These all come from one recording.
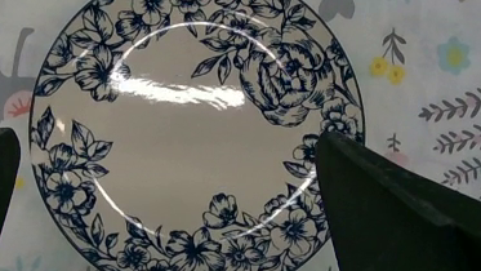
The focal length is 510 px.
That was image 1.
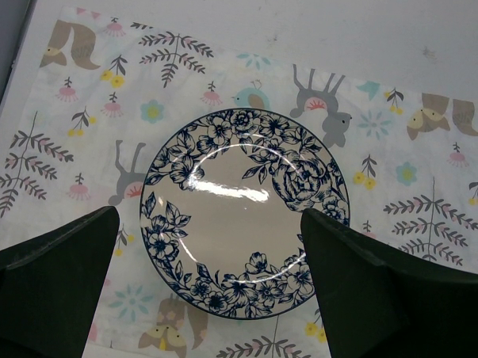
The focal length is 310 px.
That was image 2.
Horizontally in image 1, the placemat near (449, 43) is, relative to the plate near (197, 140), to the right.
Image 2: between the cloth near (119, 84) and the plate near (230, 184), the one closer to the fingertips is the plate.
